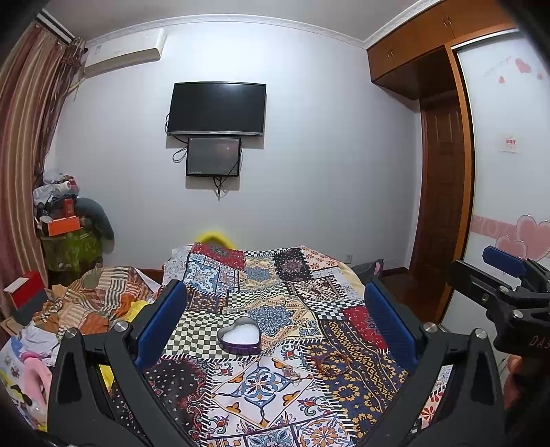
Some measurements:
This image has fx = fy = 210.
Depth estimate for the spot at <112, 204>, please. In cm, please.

~136.2 cm

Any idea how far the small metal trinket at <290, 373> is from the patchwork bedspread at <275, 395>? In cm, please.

~6.2 cm

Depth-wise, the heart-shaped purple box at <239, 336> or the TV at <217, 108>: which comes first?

the heart-shaped purple box

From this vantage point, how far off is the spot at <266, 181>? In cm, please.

~162.5 cm

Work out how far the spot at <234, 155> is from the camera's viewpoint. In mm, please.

~1463 mm

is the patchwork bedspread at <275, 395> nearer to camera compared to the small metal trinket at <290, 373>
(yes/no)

yes

